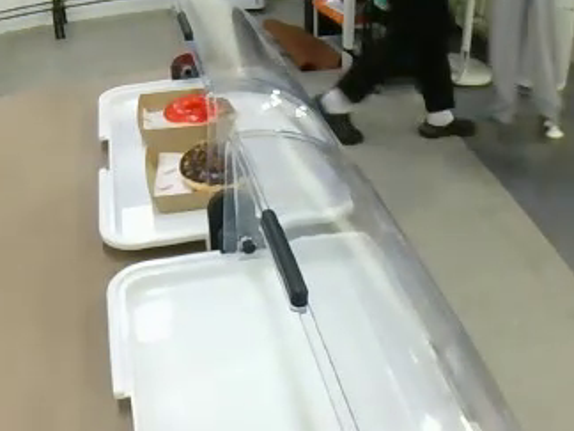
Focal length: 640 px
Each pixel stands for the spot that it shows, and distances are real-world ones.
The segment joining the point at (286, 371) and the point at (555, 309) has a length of 1.627 metres.
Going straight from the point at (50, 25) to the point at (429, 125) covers 2.735 metres.
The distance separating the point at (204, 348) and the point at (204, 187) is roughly 0.260 metres.
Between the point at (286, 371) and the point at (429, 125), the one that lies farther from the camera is the point at (429, 125).
